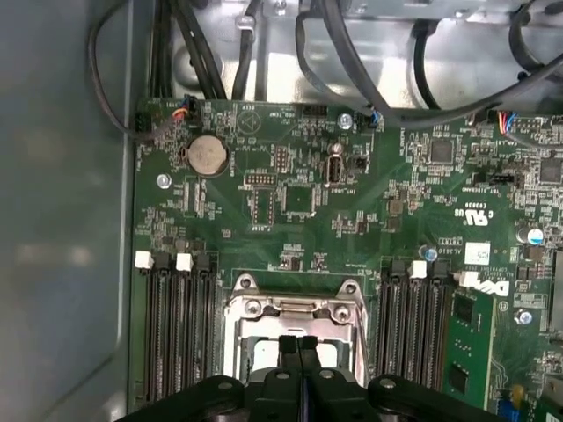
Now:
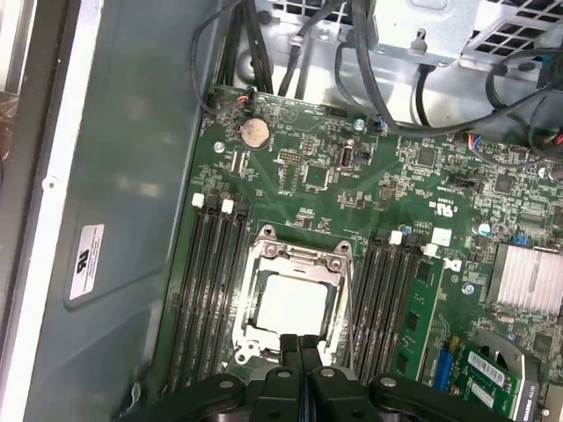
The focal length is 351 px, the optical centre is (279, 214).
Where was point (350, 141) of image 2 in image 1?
[337, 148]
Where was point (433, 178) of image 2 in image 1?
[454, 178]
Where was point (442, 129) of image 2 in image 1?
[458, 111]
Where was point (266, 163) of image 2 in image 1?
[230, 193]
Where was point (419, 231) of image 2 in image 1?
[446, 251]
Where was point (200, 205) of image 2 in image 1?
[147, 266]
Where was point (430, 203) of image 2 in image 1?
[456, 211]
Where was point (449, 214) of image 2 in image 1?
[484, 221]
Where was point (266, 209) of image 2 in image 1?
[239, 254]
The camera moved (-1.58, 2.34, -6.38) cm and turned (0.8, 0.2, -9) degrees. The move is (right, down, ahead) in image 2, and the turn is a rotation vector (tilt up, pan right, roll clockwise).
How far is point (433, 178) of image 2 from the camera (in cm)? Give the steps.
Match in image 1: (454, 178)
Lens distortion: small
Corrected for the turn = (454, 178) rotated by (-0.8, -0.2, 9) degrees = (455, 211)
Disparity in y = 211 - 178 = 33 px
Pixels from centre = 211 - 214 = -3 px
Depth = (focal length * move down - pixels from centre * move ahead) / disparity = (351 * 2.34 - (-3) * (-6.38)) / 33 = (821.34 - 19.14) / 33 = 802.2 / 33 = 24.3 cm
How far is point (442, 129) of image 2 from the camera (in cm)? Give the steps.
Match in image 1: (458, 111)
Lens distortion: small
Corrected for the turn = (458, 111) rotated by (-0.8, -0.2, 9) degrees = (469, 145)
Disparity in x = 469 - 442 = 27 px
Pixels from centre = 469 - 279 = 190 px
Depth = (focal length * move right - pixels from centre * move ahead) / disparity = (351 * (-1.58) - 190 * (-6.38)) / 27 = (-554.58 - (-1212.2)) / 27 = 657.62 / 27 = 24.4 cm
